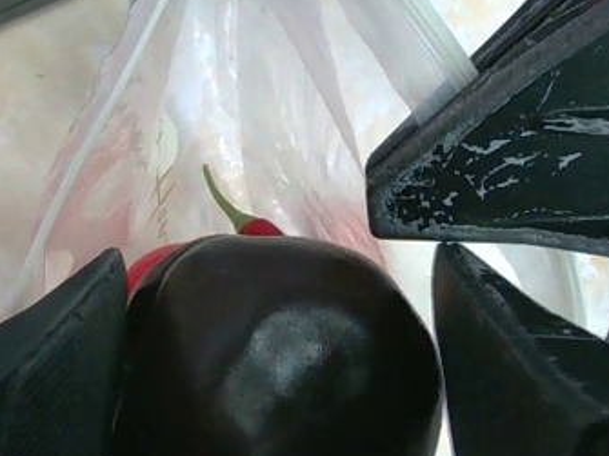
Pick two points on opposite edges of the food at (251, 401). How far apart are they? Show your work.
Physical size ≈ 5.4 cm
Edge pixels: (123, 385), (439, 425)
Size in the image = √((439 − 123)² + (425 − 385)²) = 319 px
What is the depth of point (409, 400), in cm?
13.1
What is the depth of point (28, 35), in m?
0.378
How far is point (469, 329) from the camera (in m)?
0.121
